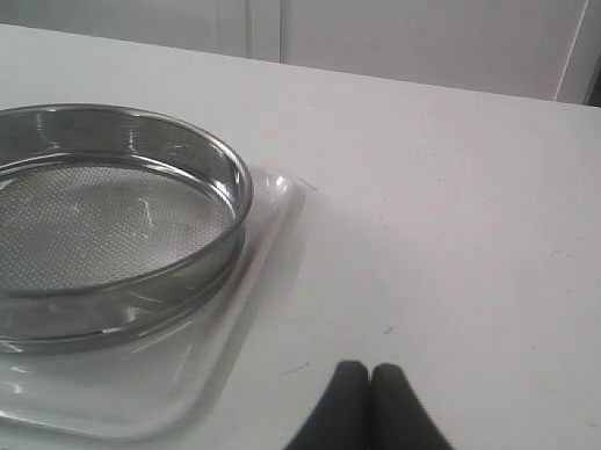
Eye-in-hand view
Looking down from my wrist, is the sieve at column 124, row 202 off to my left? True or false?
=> True
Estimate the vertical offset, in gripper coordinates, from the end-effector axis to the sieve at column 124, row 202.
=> You'd move 0.035 metres down.
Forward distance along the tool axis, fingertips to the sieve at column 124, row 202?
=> It's 0.295 metres.
